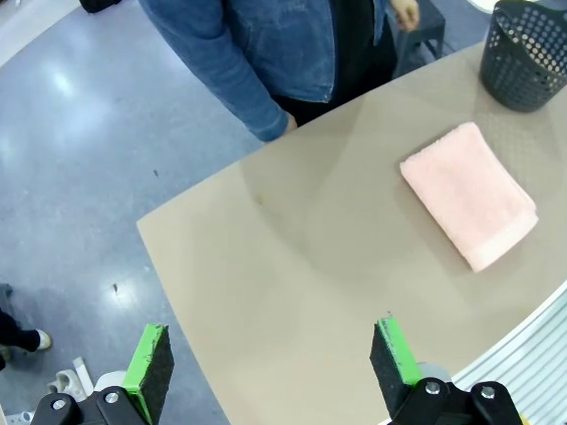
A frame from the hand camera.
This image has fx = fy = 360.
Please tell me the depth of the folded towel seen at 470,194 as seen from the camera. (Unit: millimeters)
655 millimeters

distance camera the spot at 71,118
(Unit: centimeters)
203.4 centimeters

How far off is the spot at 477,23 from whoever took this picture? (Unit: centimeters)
193.5 centimeters

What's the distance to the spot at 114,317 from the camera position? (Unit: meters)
1.585 meters

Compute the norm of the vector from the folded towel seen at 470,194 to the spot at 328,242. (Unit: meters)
0.299 meters

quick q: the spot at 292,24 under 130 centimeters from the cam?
Yes

